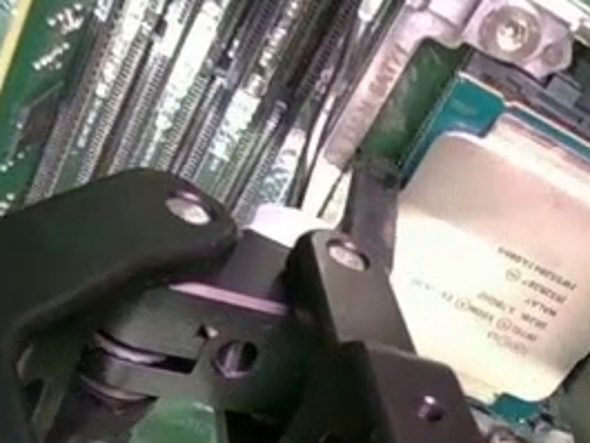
The camera sees the surface at (43, 208) at a depth of 9.7 cm.
The distance from the camera to the surface at (417, 199) comes out to 13.8 cm.
The camera is separated from the cpu at pixel (531, 250) by 13.9 cm.
The surface at (59, 339) appears at a camera distance of 8.9 cm.
The cpu at pixel (531, 250) and the surface at (159, 288) sit about 6.6 cm from each other.
The camera sees the surface at (252, 237) at a depth of 11.8 cm.
The photo places the surface at (259, 250) at a depth of 11.6 cm.
Along the viewing axis, the surface at (526, 12) lies beyond the surface at (159, 288) by 2.6 cm.
